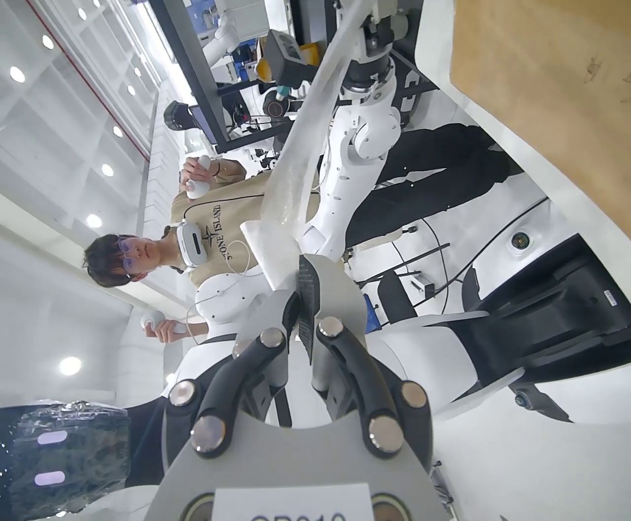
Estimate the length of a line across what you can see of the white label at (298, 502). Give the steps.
Actual size ≈ 3.1 cm
Opposite edges: (214, 502), (370, 502)
Size in the image = 370 - 214 = 156 px
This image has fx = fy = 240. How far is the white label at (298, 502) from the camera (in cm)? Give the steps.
Distance from the camera = focal length × actual size / size in the image = 240 × 3.1 / 156 = 4.8 cm
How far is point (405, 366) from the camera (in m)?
0.466
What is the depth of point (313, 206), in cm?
70.4
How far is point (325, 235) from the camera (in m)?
0.562
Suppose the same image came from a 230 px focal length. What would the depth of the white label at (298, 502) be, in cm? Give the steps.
Distance from the camera = focal length × actual size / size in the image = 230 × 3.1 / 156 = 4.6 cm
